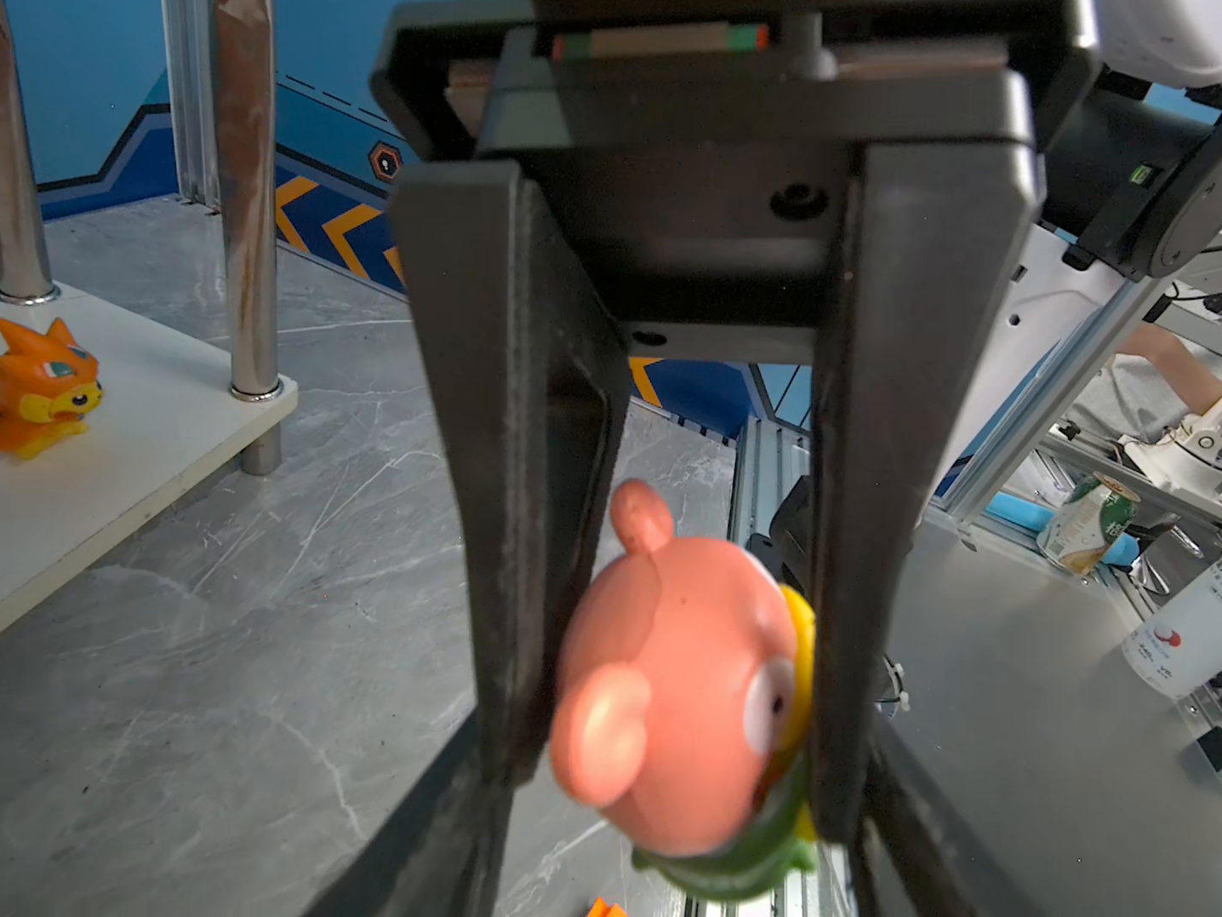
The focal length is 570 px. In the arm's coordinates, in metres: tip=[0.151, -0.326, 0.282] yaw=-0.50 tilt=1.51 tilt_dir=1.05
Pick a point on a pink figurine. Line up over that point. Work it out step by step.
Pink figurine: pixel (676, 692)
Spot straight below the gripper: (671, 726)
Offset right in the image ≈ -0.007 m
Offset up in the image ≈ -0.008 m (measured in the arm's xy plane; from this camera angle, the point appears above the landing spot)
Image right, in the arm's axes = (cos(yaw), sin(yaw)) = (cos(-0.50), sin(-0.50)) = (0.878, -0.479)
Image up, in the arm's axes = (-sin(yaw), cos(yaw)) = (0.479, 0.878)
Move = offset right * image right + offset up * image up = -0.007 * (0.878, -0.479) + (-0.008) * (0.479, 0.878) = (-0.010, -0.004) m
Target = tip + move = (0.151, -0.326) + (-0.010, -0.004) = (0.141, -0.330) m
Length of the move = sqrt((-0.010)^2 + (-0.004)^2) = 0.011 m
Lined up before the move (within 0.02 m)? 0.011 < 0.02, so yes
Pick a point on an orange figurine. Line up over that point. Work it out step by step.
Orange figurine: pixel (21, 396)
Spot straight below the gripper: (671, 726)
Offset right in the image ≈ -0.278 m
Offset up in the image ≈ 0.185 m
Image right, in the arm's axes = (cos(yaw), sin(yaw)) = (cos(-0.50), sin(-0.50)) = (0.878, -0.479)
Image up, in the arm's axes = (-sin(yaw), cos(yaw)) = (0.479, 0.878)
Move = offset right * image right + offset up * image up = -0.278 * (0.878, -0.479) + 0.185 * (0.479, 0.878) = (-0.155, 0.296) m
Target = tip + move = (0.151, -0.326) + (-0.155, 0.296) = (-0.004, -0.030) m
Length of the move = sqrt((-0.155)^2 + 0.296^2) = 0.334 m
Lined up before the move (within 0.02 m)? 0.334 >= 0.02, so no
